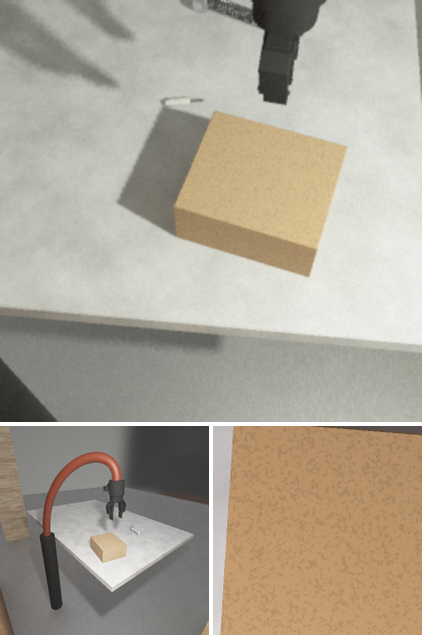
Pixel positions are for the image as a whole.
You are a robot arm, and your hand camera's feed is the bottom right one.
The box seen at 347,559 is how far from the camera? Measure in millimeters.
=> Approximately 250 mm
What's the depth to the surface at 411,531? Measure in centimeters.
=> Approximately 24.1 cm
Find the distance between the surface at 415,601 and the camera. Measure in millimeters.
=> Approximately 247 mm
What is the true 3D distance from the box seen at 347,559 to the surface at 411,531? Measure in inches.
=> Approximately 1.5 in
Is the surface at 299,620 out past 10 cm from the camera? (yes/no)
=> Yes
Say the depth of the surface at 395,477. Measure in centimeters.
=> Approximately 23.8 cm
